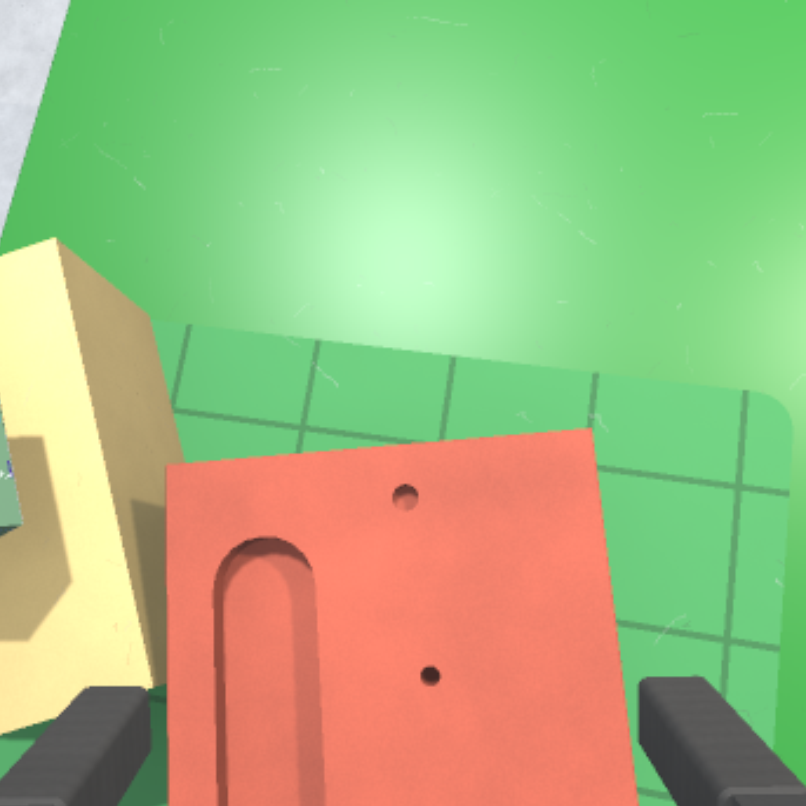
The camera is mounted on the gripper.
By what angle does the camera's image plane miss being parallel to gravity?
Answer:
Approx. 76 deg.
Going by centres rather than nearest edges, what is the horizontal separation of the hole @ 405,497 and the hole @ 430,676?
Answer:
Approx. 5 cm.
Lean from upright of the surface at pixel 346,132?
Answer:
Approx. 90 deg.
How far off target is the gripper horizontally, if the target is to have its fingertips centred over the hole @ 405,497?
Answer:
Approx. 4 cm.
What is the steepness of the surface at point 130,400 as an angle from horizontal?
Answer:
Approx. 90 deg.
